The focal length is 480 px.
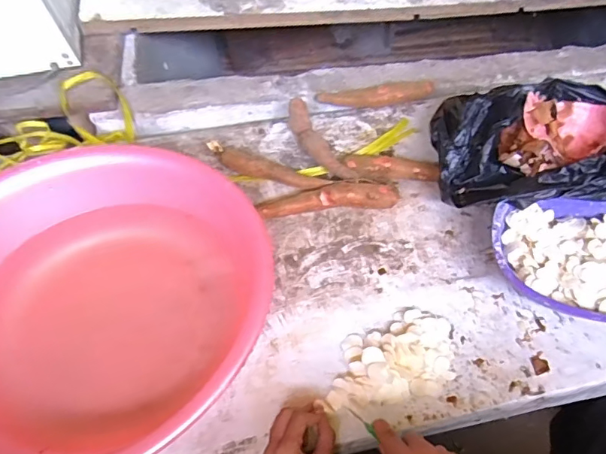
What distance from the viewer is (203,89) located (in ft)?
3.023

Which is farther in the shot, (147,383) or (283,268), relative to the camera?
(283,268)

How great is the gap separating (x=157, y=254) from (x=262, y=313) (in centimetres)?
22.9

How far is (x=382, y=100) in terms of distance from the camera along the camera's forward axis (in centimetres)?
85.1

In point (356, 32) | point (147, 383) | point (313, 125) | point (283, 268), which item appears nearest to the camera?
point (147, 383)

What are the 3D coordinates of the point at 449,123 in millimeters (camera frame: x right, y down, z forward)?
(224, -152, 718)

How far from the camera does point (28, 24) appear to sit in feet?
2.865

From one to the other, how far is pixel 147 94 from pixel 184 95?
6.1 cm

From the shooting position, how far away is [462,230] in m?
0.702

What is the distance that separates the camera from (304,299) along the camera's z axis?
2.192 feet

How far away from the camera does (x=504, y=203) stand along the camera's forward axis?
0.628 m

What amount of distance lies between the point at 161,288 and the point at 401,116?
18.79 inches

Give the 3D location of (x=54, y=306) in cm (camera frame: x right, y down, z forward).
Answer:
(-31.3, 11.0, 69.3)

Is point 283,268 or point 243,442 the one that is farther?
point 283,268

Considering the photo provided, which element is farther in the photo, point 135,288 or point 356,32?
point 356,32

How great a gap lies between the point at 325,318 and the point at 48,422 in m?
0.342

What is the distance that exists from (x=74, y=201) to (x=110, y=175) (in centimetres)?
5.9

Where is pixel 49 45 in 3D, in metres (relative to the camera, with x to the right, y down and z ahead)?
(-0.381, -0.273, 0.899)

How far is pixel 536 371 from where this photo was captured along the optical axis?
561mm

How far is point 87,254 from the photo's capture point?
717mm

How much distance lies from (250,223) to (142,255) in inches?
7.81

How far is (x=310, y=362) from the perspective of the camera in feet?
2.000

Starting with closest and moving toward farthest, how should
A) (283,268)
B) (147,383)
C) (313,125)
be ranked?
(147,383)
(283,268)
(313,125)
